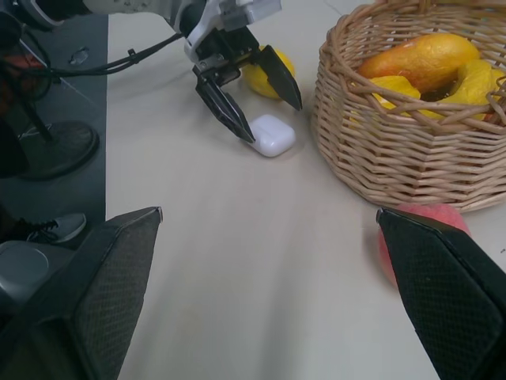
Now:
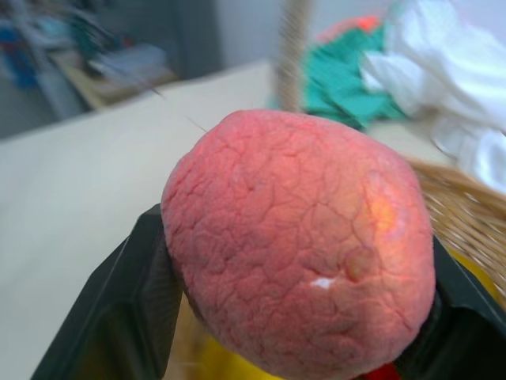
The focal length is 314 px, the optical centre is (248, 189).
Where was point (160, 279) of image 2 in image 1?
on the gripper
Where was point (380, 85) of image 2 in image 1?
out of view
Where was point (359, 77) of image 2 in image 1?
out of view
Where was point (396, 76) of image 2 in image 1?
out of view
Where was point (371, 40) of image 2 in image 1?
out of view
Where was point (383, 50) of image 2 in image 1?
out of view
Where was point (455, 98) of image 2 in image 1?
out of view
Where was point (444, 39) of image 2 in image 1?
out of view
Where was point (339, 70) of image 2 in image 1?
out of view
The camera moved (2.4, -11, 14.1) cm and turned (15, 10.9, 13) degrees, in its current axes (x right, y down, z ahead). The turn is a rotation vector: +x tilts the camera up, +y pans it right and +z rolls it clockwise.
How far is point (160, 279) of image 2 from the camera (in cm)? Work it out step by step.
Match in image 1: it moves with the camera, so can't triangulate
Estimated depth ≈ 6.3 cm
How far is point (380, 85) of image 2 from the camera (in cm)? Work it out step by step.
Match in image 1: out of view, so can't triangulate
Estimated depth ≈ 45.6 cm
